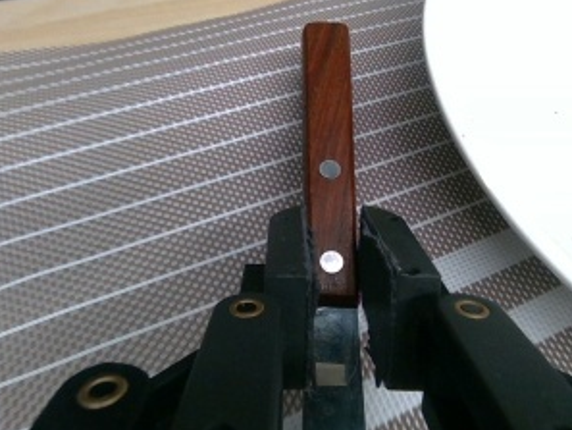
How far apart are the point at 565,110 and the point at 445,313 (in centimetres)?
12.2

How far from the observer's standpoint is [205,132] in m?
0.143

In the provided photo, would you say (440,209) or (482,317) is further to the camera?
(440,209)

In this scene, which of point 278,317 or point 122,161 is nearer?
point 278,317

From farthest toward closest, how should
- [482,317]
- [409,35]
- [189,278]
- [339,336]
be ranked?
[409,35] > [189,278] > [339,336] > [482,317]

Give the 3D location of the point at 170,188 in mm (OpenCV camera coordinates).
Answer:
(-36, -8, 133)

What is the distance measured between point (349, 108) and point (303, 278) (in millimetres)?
54

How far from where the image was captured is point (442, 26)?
0.125 metres

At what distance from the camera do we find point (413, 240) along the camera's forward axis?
0.086 metres

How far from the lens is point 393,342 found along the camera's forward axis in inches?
2.99

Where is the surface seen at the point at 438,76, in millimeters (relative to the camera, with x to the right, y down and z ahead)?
(42, -38, 113)

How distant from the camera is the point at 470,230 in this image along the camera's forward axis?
13.2cm

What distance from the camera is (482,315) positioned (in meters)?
0.069

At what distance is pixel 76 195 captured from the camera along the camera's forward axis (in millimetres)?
129

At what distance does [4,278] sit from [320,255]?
0.089 metres

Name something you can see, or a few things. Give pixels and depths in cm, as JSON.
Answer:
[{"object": "striped placemat", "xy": [130, 188], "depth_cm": 13.2}]

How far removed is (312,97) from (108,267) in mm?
74

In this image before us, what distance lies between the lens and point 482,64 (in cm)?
12.6
